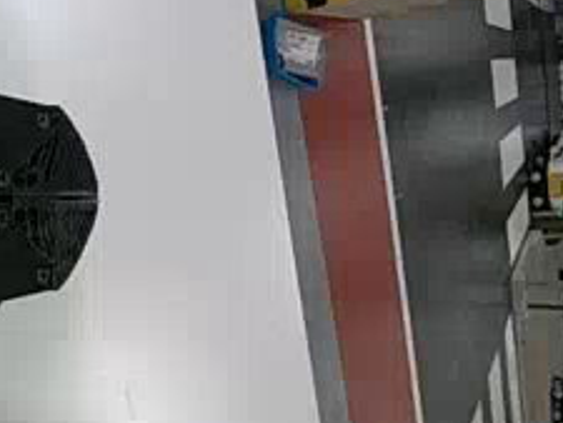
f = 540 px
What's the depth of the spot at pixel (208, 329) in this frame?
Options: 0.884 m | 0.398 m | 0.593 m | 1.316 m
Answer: 0.398 m
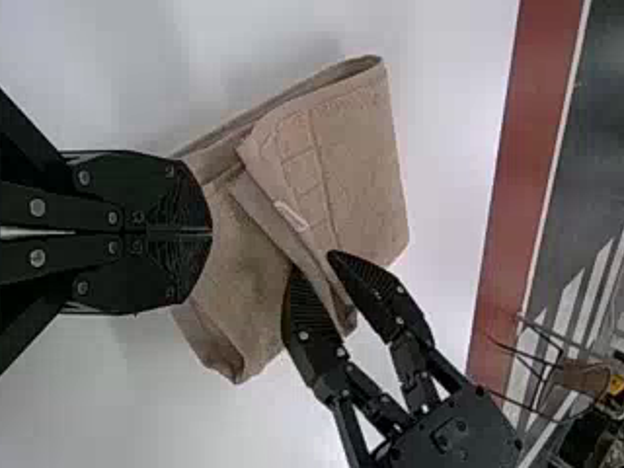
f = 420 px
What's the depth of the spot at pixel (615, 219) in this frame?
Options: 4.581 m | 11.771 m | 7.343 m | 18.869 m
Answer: 4.581 m
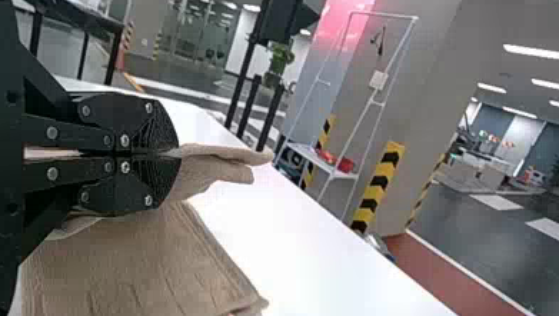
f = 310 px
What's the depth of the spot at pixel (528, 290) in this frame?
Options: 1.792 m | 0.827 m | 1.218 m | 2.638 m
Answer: 2.638 m
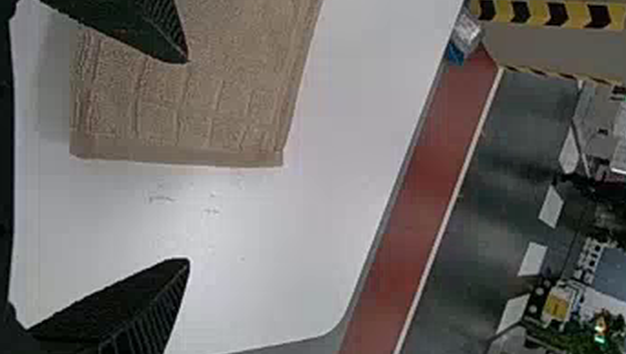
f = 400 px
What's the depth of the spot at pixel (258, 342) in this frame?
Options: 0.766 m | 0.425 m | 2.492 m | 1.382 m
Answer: 0.425 m
